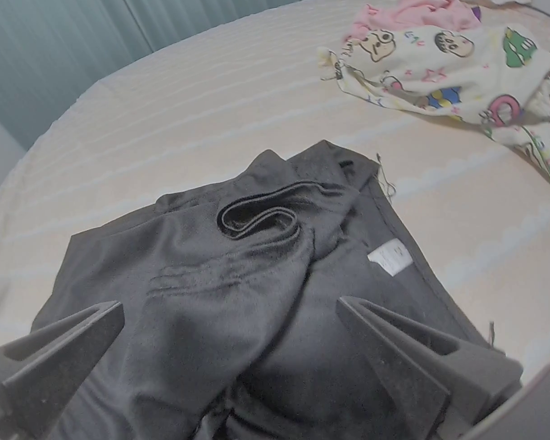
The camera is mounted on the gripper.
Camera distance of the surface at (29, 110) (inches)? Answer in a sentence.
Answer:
From the viewpoint of this photo, the surface at (29, 110) is 41.7 inches away.
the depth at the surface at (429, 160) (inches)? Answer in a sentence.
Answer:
Along the camera's viewing axis, the surface at (429, 160) is 7.8 inches out.
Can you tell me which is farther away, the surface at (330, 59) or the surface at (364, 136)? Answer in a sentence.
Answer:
Looking at the surface at (330, 59) and the surface at (364, 136), the one further back is the surface at (330, 59).
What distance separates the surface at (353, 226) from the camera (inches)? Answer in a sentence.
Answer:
The surface at (353, 226) appears at a camera distance of 6.5 inches.
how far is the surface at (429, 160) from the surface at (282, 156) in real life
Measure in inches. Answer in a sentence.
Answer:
A straight line from the surface at (282, 156) to the surface at (429, 160) would be 5.6 inches long.
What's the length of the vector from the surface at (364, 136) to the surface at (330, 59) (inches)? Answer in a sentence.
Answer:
Going straight from the surface at (364, 136) to the surface at (330, 59) covers 5.6 inches.
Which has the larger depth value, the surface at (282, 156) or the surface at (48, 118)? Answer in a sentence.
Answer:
Looking at the surface at (282, 156) and the surface at (48, 118), the one further back is the surface at (48, 118).
